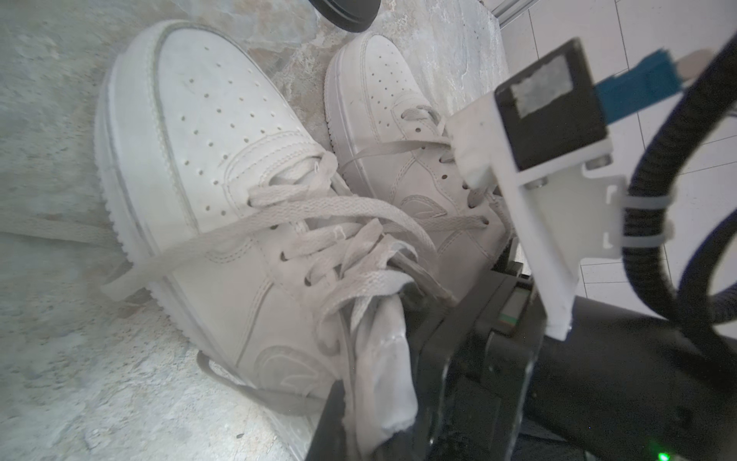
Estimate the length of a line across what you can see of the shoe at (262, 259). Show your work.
Actual size ≈ 17.2 cm
Edge pixels: (100, 98), (415, 412)
Apparent size = √((415 − 100)² + (412 − 98)²) = 445 px
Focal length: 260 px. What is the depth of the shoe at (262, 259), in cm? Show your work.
Distance from the camera = focal length × actual size ÷ apparent size = 260 × 17.2 ÷ 445 = 10.0 cm
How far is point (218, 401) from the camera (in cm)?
14.6
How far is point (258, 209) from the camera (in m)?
0.117
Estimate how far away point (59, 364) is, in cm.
11.1
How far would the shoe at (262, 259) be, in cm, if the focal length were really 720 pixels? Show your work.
Distance from the camera = focal length × actual size ÷ apparent size = 720 × 17.2 ÷ 445 = 27.8 cm
